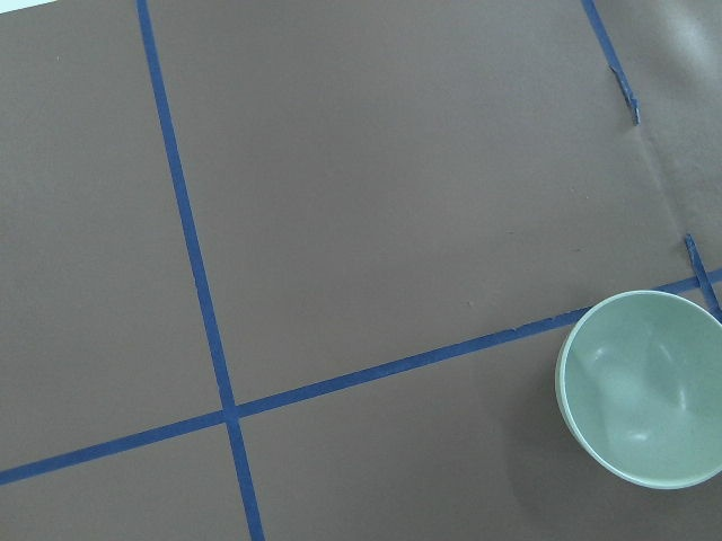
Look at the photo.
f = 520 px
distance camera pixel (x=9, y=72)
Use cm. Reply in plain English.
The depth is 46.1 cm.

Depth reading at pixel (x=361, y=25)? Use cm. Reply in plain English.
47.8 cm, roughly.

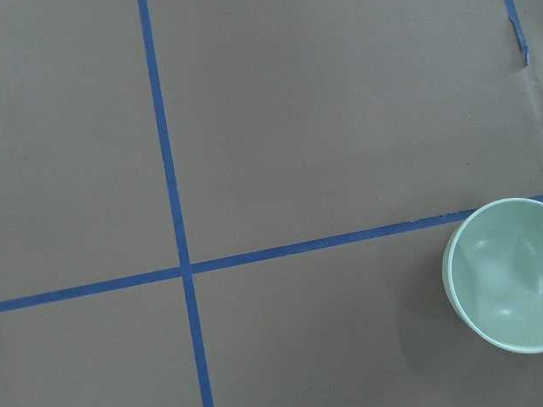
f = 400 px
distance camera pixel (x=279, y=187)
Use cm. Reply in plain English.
The depth is 41.6 cm.

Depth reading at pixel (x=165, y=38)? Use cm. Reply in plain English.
43.5 cm, roughly.

